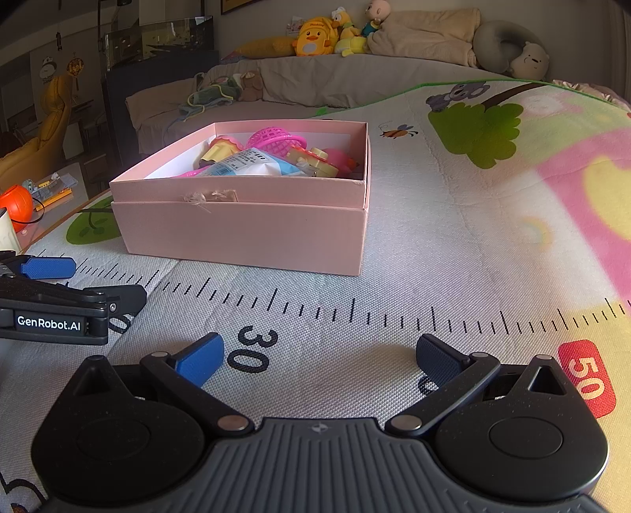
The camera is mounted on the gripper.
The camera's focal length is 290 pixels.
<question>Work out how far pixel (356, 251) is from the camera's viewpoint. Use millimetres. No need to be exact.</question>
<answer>182 mm</answer>
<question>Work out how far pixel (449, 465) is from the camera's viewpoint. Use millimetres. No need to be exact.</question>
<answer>38 mm</answer>
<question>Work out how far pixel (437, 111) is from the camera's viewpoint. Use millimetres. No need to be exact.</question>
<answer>505 mm</answer>
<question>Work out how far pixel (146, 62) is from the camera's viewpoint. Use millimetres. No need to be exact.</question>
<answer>1547 mm</answer>
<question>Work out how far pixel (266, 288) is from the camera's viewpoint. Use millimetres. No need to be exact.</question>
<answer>188 mm</answer>
